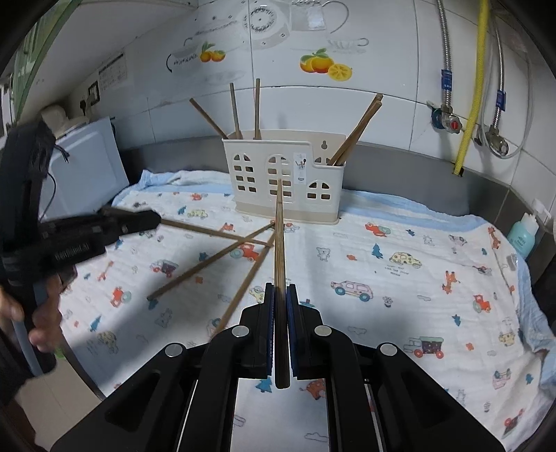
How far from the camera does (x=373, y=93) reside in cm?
31.0

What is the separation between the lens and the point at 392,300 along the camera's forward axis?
9.34 inches

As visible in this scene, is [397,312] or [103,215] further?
[397,312]

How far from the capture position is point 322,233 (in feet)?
1.12

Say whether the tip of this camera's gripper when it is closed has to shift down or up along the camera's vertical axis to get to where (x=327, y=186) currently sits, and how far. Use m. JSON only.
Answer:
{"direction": "up", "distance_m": 0.114}

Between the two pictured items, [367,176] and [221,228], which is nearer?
[221,228]

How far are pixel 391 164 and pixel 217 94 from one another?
40.6 cm

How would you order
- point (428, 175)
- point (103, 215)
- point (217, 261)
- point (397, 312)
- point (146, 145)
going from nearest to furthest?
1. point (103, 215)
2. point (397, 312)
3. point (217, 261)
4. point (428, 175)
5. point (146, 145)

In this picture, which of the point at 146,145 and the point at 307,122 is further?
the point at 146,145

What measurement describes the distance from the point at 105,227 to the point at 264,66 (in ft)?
1.35

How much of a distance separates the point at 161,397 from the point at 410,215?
46.8 cm

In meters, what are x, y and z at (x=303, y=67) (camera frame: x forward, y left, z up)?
(0.316, -0.050, 0.326)

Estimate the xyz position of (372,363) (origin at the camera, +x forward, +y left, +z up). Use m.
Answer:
(0.065, -0.036, -0.048)

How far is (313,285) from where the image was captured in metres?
0.27

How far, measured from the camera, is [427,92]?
263 mm

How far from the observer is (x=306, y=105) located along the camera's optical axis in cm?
36.9

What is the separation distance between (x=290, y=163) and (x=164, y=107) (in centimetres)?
42.3

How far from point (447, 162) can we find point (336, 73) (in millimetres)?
288

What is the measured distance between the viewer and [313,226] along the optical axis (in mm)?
357

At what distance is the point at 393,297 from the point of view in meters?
0.24

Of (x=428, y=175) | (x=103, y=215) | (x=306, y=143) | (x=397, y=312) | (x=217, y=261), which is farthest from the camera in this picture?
(x=428, y=175)

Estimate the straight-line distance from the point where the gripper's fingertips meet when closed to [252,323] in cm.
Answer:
4.6

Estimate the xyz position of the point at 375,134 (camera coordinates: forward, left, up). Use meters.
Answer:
(0.363, -0.197, 0.206)

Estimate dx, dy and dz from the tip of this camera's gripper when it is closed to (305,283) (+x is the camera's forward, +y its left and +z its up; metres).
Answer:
(0.140, -0.035, -0.024)

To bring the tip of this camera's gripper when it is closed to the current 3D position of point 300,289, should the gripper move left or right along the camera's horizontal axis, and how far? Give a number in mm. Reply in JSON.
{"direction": "right", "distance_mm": 28}

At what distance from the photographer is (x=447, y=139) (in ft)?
1.00

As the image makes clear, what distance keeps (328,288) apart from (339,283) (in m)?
0.02
